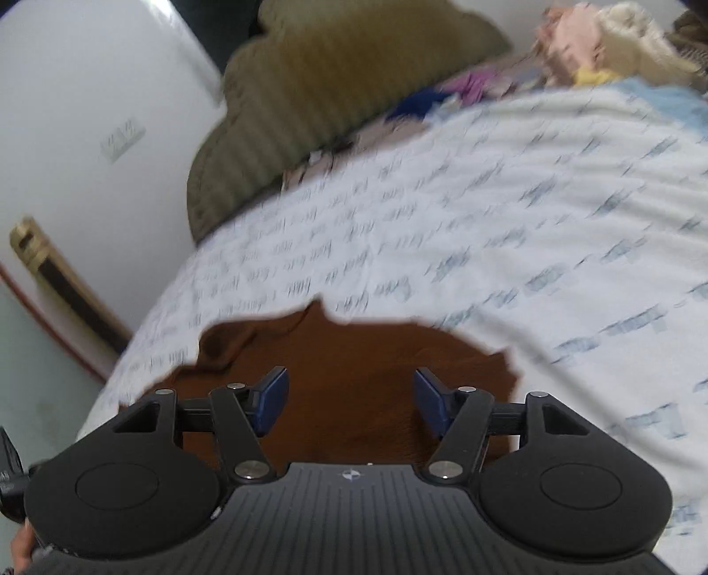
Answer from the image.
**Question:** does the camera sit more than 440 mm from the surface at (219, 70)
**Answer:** yes

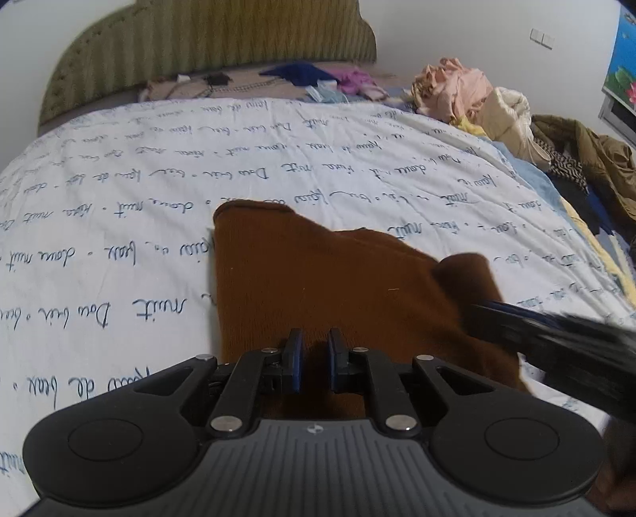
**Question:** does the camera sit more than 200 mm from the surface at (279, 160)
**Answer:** yes

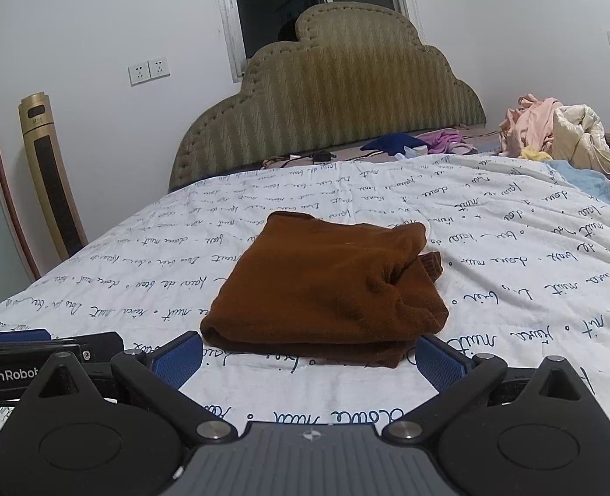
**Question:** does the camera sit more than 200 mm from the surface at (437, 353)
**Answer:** no

